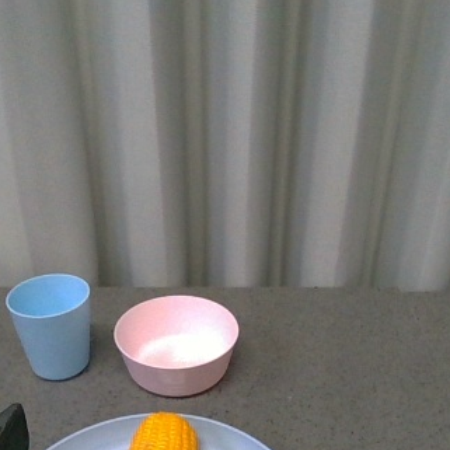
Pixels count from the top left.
> Quick check: is the cup narrow enough for fingers that open to 0.1 m?
yes
> Must the cup go left or right to be in the horizontal centre of the picture?
right
